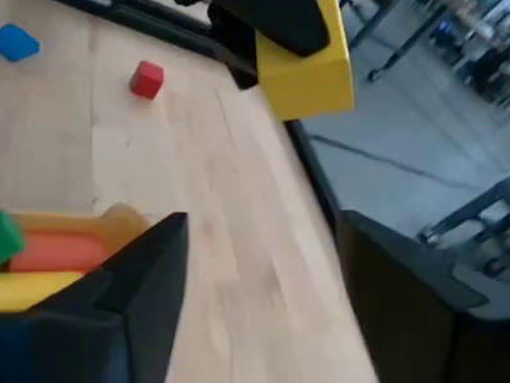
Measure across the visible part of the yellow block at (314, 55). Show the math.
True size: about 2.9 cm
Opposite edges: (257, 66), (347, 50)
Size in the image = sqrt((347 - 257)^2 + (66 - 50)^2) = 91 px
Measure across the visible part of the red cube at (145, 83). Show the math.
True size: about 4.0 cm
Opposite edges: (139, 96), (154, 65)
Size in the image = sqrt((154 - 139)^2 + (96 - 65)^2) = 34 px
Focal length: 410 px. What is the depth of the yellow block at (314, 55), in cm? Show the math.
Distance from the camera = focal length * true size / size in the image = 410 * 2.9 / 91 = 13.1 cm
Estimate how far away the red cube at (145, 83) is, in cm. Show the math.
Distance from the camera = focal length * true size / size in the image = 410 * 4.0 / 34 = 48.2 cm
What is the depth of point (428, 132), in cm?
393.4
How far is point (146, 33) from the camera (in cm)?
58.9
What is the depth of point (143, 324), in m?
0.068
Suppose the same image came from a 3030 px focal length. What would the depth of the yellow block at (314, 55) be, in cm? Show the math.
Distance from the camera = focal length * true size / size in the image = 3030 * 2.9 / 91 = 96.6 cm
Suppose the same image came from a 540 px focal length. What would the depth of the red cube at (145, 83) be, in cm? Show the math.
Distance from the camera = focal length * true size / size in the image = 540 * 4.0 / 34 = 63.5 cm
